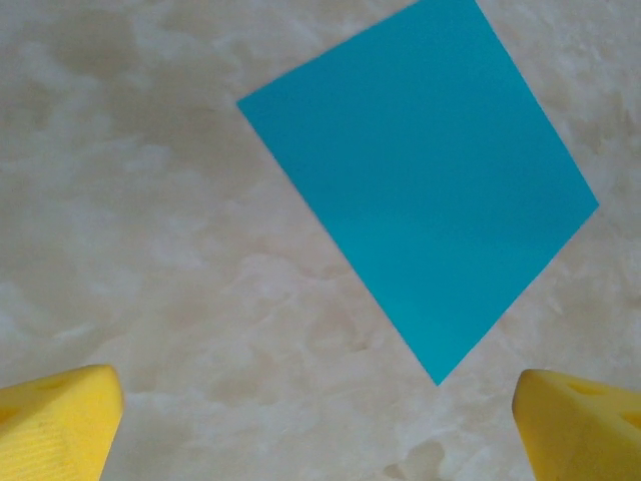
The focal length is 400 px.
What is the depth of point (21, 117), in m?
0.17
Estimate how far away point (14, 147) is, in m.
0.17
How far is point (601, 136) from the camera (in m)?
0.30
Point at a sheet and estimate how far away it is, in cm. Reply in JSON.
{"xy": [426, 170], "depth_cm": 24.4}
